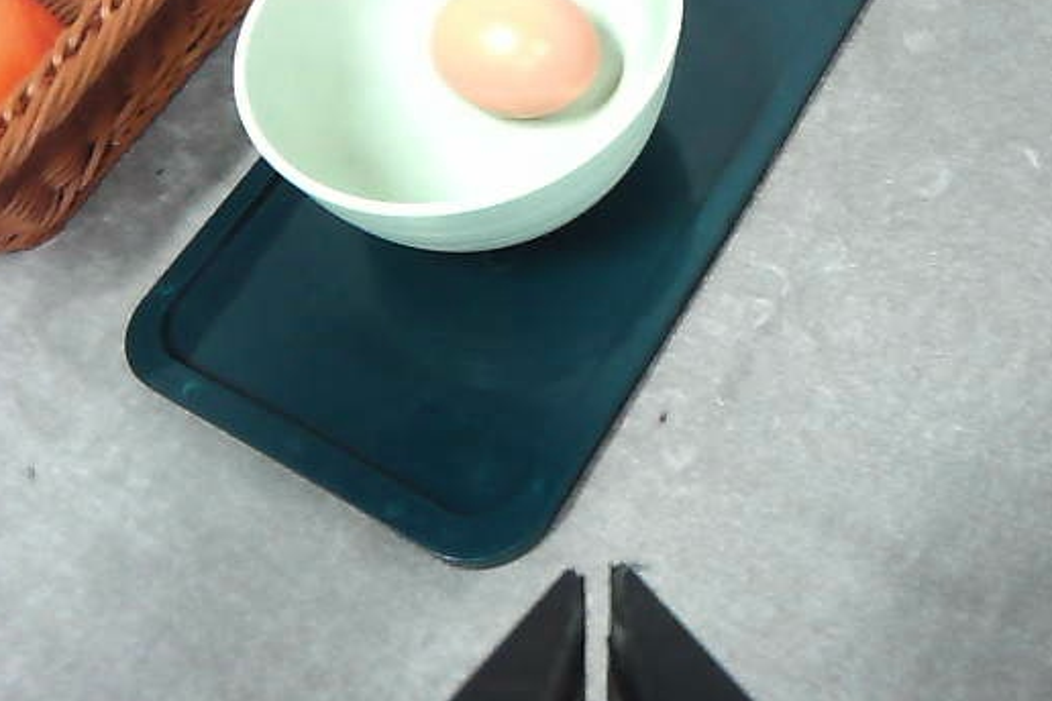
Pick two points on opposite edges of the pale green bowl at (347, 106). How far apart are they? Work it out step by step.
Actual size: about 12.8 cm
Edge pixels: (235, 71), (669, 71)
Size in pixels = 669 - 235 = 434 px
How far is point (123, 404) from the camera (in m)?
0.307
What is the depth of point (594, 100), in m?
0.306
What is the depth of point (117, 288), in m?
0.327
